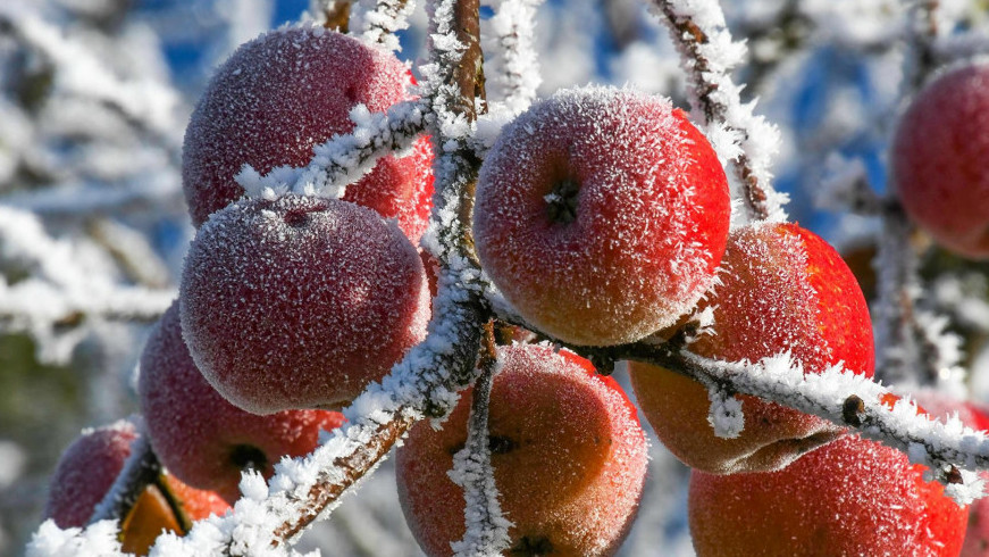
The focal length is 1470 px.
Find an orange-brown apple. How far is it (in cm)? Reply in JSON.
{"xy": [759, 327], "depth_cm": 39.5}
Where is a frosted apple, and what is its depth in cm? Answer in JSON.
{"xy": [601, 215], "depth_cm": 36.2}
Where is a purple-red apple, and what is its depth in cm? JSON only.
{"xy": [301, 302], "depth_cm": 38.8}
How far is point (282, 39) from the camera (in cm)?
45.0
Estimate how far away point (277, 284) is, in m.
0.39
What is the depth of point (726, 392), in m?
0.37
